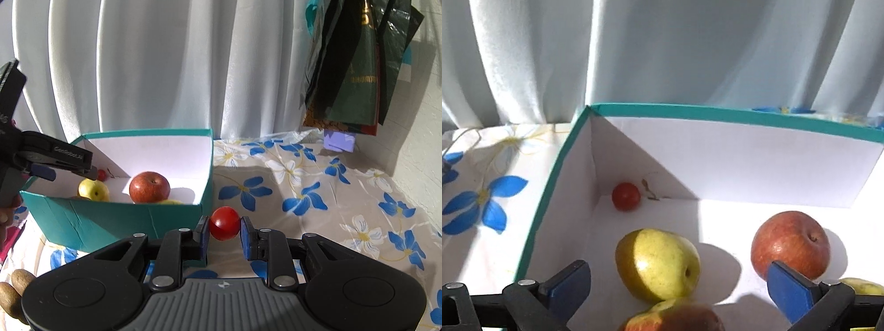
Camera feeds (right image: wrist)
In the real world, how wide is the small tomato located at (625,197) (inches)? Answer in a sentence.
A grasp on the small tomato located at (625,197) requires a jaw opening of about 1.1 in.

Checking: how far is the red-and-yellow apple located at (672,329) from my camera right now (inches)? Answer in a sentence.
The estimated depth of the red-and-yellow apple located at (672,329) from the camera is 6.8 in.

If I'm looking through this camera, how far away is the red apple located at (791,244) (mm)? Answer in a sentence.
The red apple located at (791,244) lies at roughly 239 mm from the camera.

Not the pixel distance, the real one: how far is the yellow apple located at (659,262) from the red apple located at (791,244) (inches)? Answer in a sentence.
A string stretched from the yellow apple located at (659,262) to the red apple located at (791,244) would measure 4.0 in.

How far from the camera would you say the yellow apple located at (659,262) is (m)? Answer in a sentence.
In this image, the depth of the yellow apple located at (659,262) is roughly 0.221 m.

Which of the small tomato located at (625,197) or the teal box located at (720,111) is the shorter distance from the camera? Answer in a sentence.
In this photo, of the small tomato located at (625,197) and the teal box located at (720,111), the one closer to the camera is the teal box.

